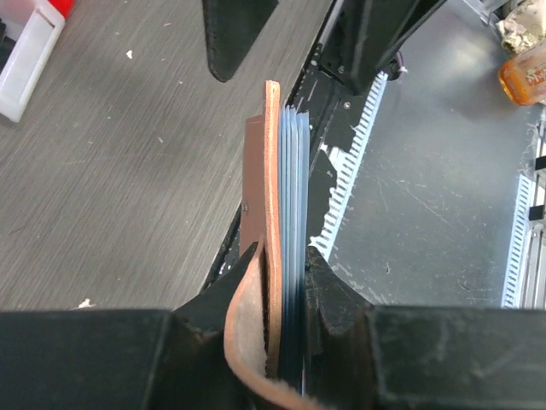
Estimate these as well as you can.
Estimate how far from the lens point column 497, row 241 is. Roughly 622mm from the viewpoint.
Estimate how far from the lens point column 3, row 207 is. Roughly 353mm from the viewpoint.
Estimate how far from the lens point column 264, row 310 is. Roughly 105mm from the viewpoint.
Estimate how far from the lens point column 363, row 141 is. Roughly 543mm from the viewpoint.
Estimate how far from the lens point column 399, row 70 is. Roughly 600mm from the viewpoint.
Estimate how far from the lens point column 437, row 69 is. Roughly 644mm from the viewpoint.
